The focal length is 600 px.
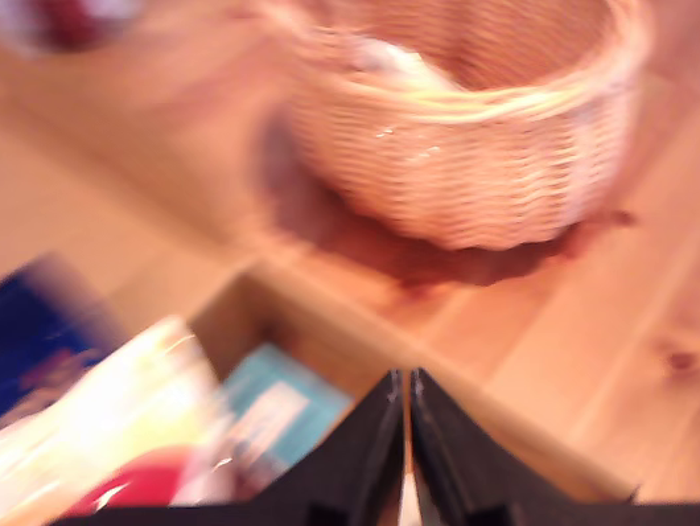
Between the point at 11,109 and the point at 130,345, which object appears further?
the point at 11,109

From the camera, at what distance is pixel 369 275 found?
14.24 inches

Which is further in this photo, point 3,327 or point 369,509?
point 3,327

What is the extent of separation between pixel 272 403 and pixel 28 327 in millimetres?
126

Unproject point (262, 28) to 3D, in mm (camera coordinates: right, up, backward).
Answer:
(-74, 199, -513)

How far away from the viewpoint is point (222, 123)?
0.446m

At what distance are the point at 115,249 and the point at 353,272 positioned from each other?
134mm

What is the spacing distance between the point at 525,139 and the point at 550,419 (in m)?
0.143

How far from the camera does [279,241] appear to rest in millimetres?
381

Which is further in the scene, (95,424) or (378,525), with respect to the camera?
(95,424)

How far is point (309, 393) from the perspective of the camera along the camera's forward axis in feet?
1.043

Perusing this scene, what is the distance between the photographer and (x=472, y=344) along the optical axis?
332 millimetres

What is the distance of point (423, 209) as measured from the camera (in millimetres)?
319

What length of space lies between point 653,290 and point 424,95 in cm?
18.6

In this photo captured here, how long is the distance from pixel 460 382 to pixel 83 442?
0.147 m

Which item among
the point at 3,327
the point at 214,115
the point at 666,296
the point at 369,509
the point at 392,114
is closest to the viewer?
the point at 369,509

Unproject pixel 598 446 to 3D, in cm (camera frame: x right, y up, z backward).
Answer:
(12.5, -9.2, -29.5)

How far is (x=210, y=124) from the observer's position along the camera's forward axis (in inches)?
17.57

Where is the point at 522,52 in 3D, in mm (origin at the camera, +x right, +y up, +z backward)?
(112, 137, -382)

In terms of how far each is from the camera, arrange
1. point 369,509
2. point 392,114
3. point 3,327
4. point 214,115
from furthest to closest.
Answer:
point 214,115 > point 392,114 > point 3,327 > point 369,509

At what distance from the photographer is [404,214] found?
32.8 cm

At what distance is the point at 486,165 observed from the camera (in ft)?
0.932
